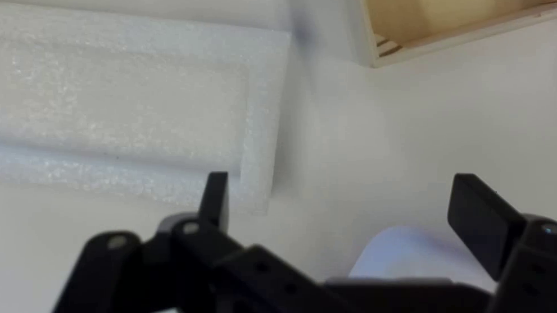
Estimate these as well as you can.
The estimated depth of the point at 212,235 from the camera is 0.113 m.
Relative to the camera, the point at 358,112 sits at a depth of 0.271 m.
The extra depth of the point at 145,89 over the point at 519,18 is 0.052 m.
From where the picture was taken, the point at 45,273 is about 0.308 m away.
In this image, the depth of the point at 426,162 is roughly 0.278 m.
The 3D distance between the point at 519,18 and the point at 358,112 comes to 0.100 m.
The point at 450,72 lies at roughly 0.263 m from the camera.
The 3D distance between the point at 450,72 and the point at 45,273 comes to 0.321 m.
